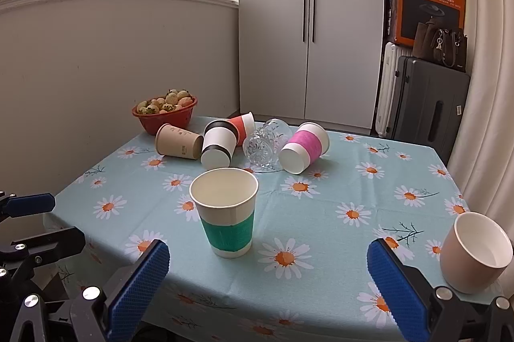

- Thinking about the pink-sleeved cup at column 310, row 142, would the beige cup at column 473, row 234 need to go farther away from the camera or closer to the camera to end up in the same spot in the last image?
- Farther.
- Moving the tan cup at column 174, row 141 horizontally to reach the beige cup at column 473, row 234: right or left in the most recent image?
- Right.
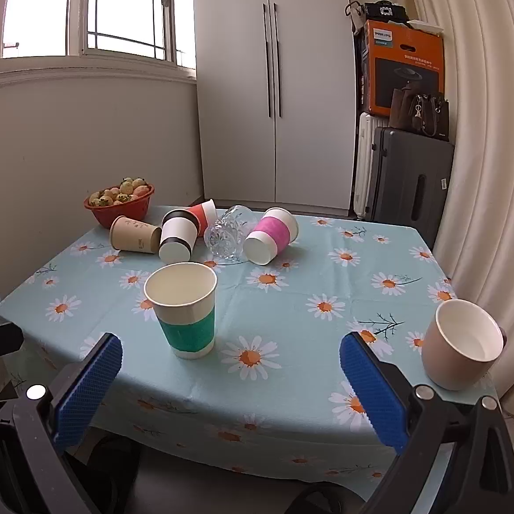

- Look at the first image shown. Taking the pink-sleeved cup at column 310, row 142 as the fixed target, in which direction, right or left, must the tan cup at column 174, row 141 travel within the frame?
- Right.
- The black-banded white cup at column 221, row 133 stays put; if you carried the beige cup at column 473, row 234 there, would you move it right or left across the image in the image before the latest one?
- Left.
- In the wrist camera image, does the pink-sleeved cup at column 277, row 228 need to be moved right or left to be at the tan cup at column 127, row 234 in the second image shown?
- Left.
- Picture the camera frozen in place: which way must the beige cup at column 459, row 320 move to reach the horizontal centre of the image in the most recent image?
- Left.
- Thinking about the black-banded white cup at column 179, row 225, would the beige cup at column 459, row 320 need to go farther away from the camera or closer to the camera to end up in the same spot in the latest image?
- Farther.
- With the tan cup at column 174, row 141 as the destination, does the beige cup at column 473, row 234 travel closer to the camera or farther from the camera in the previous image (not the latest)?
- Farther.
